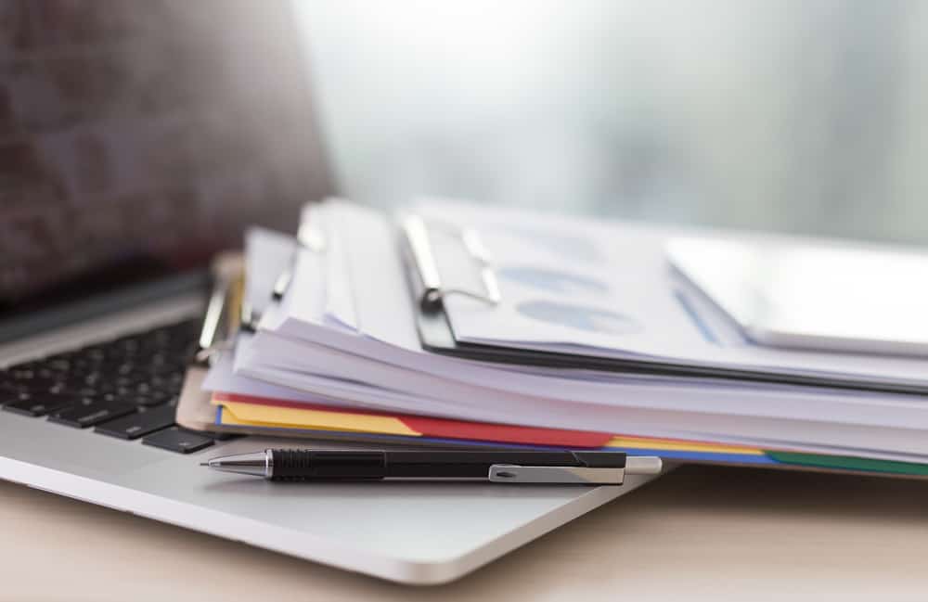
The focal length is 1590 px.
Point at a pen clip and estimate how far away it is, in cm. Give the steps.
Location: (556, 475)
Edge pixels: (489, 474), (625, 476)
Apparent size = sqrt((625 - 489)^2 + (476 - 474)^2) = 136 px
Real size ≈ 4.4 cm
Distance from the camera = focal length * real size / apparent size = 1590 * 4.4 / 136 = 51.4 cm
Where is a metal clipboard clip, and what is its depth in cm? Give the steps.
Location: (430, 268)
Edge pixels: (400, 226), (498, 302)
Apparent size = sqrt((498 - 400)^2 + (302 - 226)^2) = 124 px
Real size ≈ 4.7 cm
Distance from the camera = focal length * real size / apparent size = 1590 * 4.7 / 124 = 60.3 cm
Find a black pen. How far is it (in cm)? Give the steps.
Location: (442, 467)
Edge pixels: (204, 464), (657, 467)
Apparent size = sqrt((657 - 204)^2 + (467 - 464)^2) = 453 px
Real size ≈ 14.6 cm
Distance from the camera = focal length * real size / apparent size = 1590 * 14.6 / 453 = 51.2 cm
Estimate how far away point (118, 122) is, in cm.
78.1
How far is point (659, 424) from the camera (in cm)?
53.6
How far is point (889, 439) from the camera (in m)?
0.531
